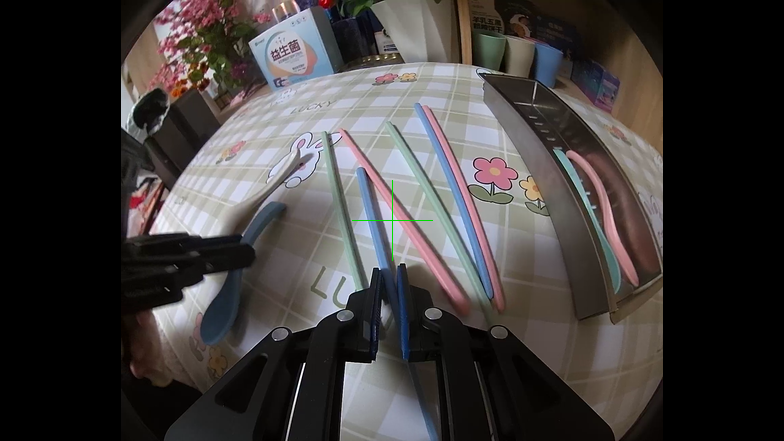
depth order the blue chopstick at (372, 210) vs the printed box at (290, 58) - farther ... The printed box
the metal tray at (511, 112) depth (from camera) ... 0.155 m
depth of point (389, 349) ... 0.108 m
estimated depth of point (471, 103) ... 0.225 m
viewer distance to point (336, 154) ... 0.208 m
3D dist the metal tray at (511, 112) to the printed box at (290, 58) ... 0.623 m
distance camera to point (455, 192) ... 0.154 m
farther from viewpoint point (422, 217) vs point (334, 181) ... Point (334, 181)
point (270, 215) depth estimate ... 0.163 m
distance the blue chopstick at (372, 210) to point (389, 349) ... 0.098 m
